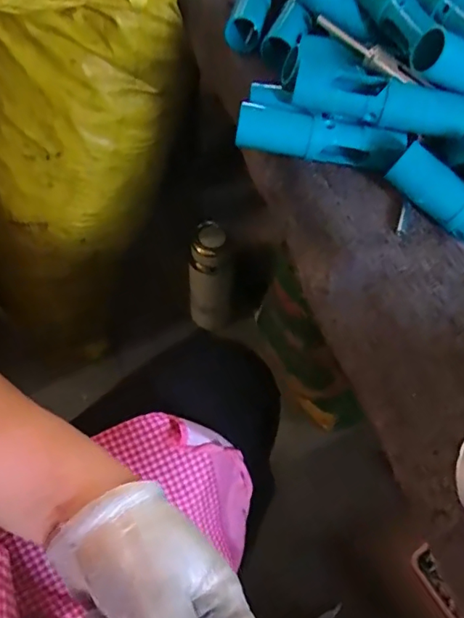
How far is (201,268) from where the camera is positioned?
84.7cm

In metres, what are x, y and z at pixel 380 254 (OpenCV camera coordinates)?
(0.097, -0.036, 0.342)

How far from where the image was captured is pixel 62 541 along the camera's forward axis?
0.775ft

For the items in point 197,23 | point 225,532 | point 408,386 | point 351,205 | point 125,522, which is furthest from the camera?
point 197,23

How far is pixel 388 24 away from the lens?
0.402m

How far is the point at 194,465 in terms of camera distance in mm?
418

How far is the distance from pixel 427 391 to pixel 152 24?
0.436 meters

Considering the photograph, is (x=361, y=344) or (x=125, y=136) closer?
(x=361, y=344)

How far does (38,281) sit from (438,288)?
2.107 ft

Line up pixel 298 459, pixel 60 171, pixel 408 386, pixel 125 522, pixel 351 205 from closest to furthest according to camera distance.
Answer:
pixel 125 522 → pixel 408 386 → pixel 351 205 → pixel 60 171 → pixel 298 459

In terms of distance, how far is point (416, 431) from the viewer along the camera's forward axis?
0.307m

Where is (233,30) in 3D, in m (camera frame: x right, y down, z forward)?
(0.001, -0.229, 0.431)

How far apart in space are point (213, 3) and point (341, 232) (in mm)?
359

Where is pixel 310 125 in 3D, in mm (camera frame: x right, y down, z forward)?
(54, -127, 362)

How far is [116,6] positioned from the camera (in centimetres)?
51.0

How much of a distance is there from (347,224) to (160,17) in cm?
31.7

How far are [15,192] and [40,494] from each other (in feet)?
1.895

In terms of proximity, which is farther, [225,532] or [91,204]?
[91,204]

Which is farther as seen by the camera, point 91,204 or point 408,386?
point 91,204

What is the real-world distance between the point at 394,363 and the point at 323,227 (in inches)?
4.06

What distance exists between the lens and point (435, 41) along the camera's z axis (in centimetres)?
33.4

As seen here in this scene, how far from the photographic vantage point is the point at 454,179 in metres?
0.337

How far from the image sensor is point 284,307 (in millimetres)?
694
